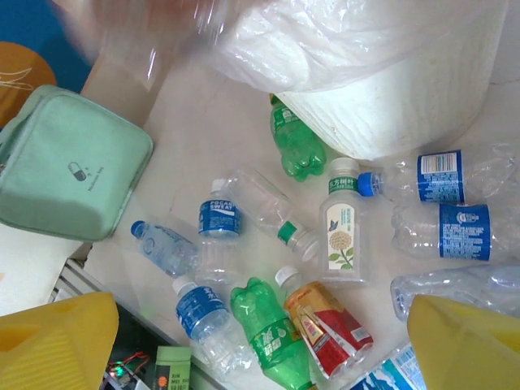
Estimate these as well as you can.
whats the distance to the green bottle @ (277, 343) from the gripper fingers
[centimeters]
approx. 30.0 cm

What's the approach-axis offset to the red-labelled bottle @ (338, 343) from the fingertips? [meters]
approx. 0.153 m

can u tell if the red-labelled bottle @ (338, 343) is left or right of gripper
right

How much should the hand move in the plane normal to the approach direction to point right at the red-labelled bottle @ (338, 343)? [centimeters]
7.9 cm to the right; 20.8 cm down

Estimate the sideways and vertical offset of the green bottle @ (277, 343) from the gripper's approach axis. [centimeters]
1.9 cm to the right; 24.1 cm down

